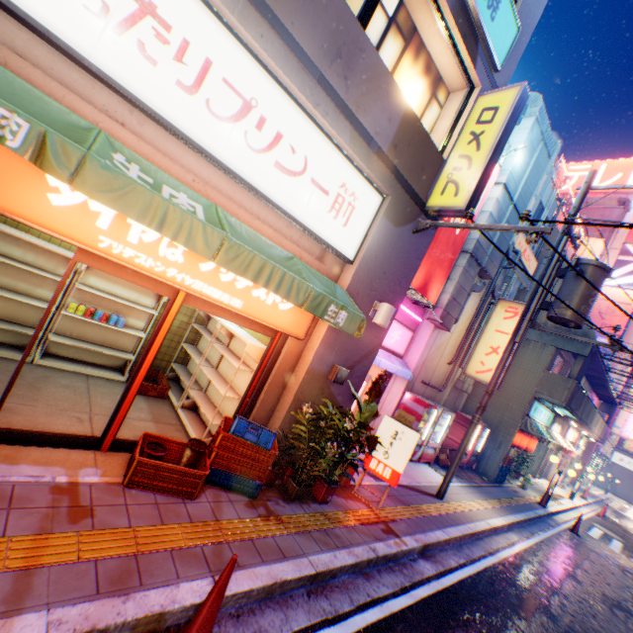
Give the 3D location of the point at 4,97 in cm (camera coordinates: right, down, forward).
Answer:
(-249, -175, 252)

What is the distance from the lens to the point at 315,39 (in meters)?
4.05

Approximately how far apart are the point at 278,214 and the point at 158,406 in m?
4.37

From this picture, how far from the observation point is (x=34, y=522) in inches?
114

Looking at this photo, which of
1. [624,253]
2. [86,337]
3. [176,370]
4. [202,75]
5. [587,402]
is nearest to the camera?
[202,75]

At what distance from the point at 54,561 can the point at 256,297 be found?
3.45 meters

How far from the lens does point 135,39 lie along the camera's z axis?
3.12 meters

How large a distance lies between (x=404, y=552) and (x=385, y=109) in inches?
289

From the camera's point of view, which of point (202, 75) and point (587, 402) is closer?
point (202, 75)

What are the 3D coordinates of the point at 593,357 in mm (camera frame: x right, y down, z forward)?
(13594, 2011, 15508)

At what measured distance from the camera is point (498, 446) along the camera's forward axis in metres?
14.2

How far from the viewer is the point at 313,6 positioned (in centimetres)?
393

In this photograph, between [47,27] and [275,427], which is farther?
[275,427]

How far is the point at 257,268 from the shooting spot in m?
3.64

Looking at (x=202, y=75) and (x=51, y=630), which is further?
(x=202, y=75)

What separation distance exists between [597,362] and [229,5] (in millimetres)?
20474

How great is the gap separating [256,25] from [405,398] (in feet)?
33.4

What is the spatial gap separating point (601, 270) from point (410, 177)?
19.1 ft

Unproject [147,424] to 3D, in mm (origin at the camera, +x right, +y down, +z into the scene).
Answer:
(-2851, 1831, 5352)

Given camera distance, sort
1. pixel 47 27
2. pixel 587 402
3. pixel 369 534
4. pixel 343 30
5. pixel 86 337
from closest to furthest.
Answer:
pixel 47 27, pixel 343 30, pixel 369 534, pixel 86 337, pixel 587 402

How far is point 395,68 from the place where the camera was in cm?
566

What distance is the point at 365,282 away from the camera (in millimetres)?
5797

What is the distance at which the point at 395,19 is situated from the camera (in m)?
5.39
